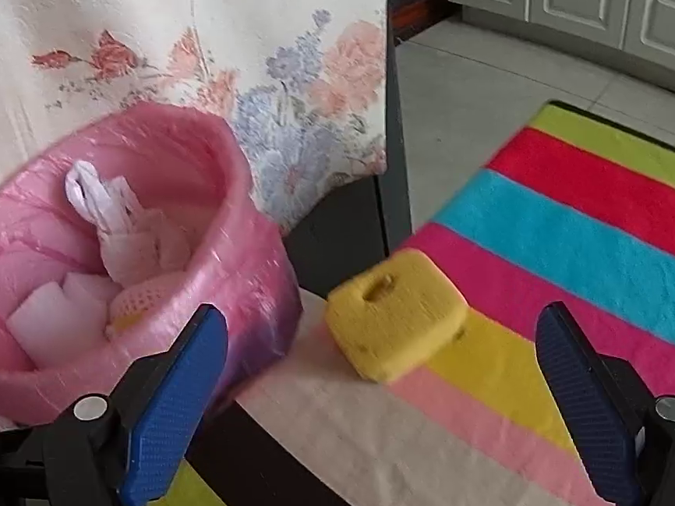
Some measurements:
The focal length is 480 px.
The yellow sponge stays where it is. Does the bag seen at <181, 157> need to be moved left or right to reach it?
right
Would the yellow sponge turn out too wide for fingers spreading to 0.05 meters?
Yep.
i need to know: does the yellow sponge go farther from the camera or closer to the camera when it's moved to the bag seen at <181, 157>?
farther
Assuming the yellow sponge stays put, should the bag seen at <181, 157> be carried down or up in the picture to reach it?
down
